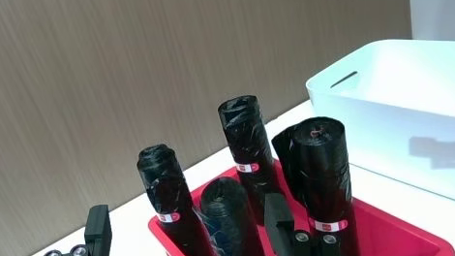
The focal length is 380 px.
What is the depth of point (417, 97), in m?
0.60
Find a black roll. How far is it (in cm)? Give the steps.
Position in the image: (227, 217)
Edge pixels: (213, 247), (256, 234)
Apparent size = √((256 − 213)² + (247 − 234)²) = 45 px
Real size ≈ 3.6 cm
Depth = focal length × real size ÷ apparent size = 380 × 3.6 ÷ 45 = 30.4 cm
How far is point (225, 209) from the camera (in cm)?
28.4
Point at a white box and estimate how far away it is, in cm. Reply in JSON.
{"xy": [404, 96], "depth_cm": 61.8}
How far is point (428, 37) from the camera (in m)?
0.84
